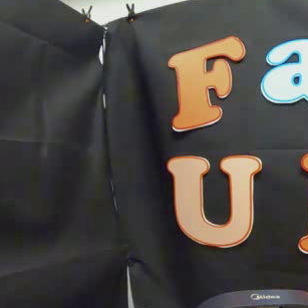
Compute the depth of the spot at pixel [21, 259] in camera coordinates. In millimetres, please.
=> I'd estimate 787 millimetres.
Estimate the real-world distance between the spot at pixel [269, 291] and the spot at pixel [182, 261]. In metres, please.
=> Best guess: 0.699 metres.
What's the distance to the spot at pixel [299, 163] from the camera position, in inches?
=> The camera is 31.3 inches from the spot at pixel [299, 163].
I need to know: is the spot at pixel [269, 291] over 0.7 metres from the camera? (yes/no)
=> no
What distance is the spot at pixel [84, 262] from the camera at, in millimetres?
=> The depth is 962 millimetres.
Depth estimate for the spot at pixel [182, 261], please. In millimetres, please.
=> 1046 millimetres.
